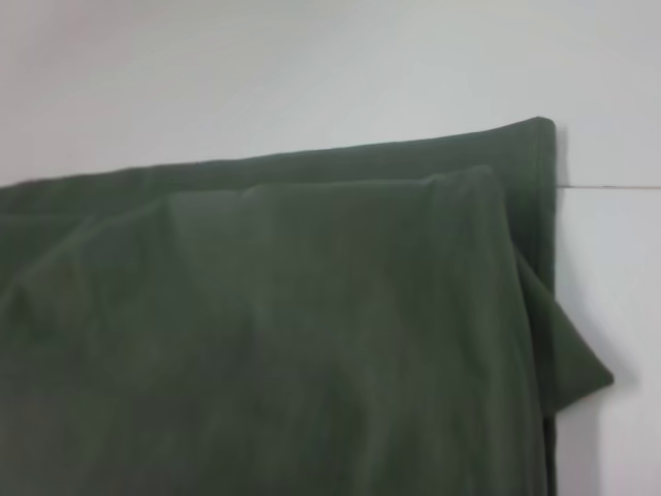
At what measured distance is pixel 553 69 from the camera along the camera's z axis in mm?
378

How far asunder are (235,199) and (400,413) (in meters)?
0.177

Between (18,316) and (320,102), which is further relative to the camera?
(320,102)

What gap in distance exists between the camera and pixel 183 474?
27.1 centimetres

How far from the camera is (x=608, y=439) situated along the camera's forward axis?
0.759 ft

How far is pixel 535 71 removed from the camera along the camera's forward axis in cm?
38.2

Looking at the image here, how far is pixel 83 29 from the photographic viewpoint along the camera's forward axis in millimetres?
642

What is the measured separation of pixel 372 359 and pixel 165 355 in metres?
0.109

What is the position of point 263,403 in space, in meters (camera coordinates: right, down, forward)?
(-0.033, 0.069, 0.282)

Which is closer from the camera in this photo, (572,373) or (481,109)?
(572,373)

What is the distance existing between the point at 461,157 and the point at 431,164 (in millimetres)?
17

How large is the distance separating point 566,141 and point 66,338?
0.952ft

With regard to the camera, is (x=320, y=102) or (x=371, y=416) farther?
(x=320, y=102)

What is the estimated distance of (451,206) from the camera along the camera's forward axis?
1.042 feet

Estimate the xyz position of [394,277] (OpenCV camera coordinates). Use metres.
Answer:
(0.028, 0.013, 0.302)

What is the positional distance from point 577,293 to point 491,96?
0.503 ft

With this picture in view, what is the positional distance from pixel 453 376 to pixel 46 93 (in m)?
0.477

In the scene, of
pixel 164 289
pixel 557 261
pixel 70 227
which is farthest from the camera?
pixel 70 227

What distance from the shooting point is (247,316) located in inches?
12.39

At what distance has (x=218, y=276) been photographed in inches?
13.33

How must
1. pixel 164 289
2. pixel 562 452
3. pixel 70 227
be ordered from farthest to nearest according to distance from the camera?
pixel 70 227 → pixel 164 289 → pixel 562 452

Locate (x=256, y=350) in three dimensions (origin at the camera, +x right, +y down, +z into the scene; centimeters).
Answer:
(-3.8, 4.9, 30.1)

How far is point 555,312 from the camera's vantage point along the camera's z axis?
26.1 centimetres
